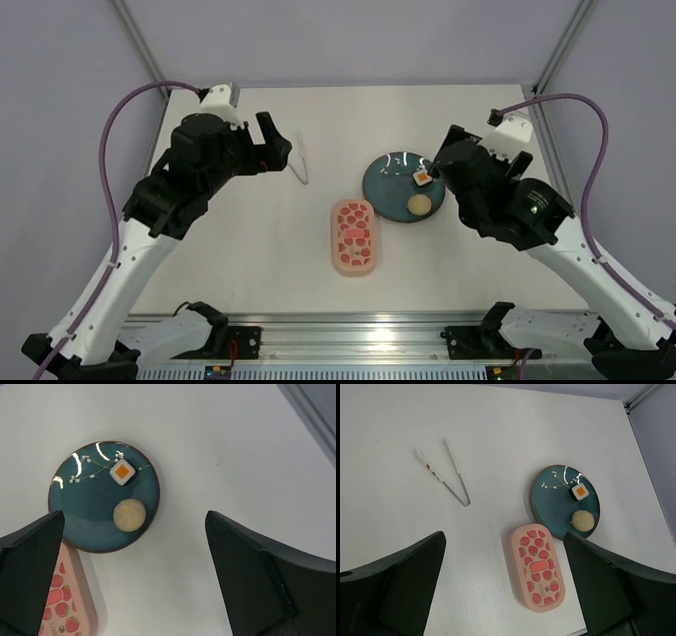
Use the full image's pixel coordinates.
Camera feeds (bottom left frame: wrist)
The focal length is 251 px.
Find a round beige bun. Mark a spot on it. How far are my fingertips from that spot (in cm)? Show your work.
Where the fingertips would meet: at (133, 518), depth ≈ 14.9 cm
Round beige bun: at (128, 515), depth ≈ 42.2 cm
Forward = object depth - fingertip depth = 42.2 - 14.9 = 27.3 cm
Right of the fingertips ≈ -1.3 cm
Down from the fingertips ≈ 3.1 cm
Distance = sqrt(forward^2 + right^2 + down^2) = sqrt(27.3^2 + (-1.3)^2 + 3.1^2) = 27.5 cm
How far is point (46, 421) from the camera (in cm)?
56.9
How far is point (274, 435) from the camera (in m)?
0.469
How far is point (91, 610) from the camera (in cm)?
41.6
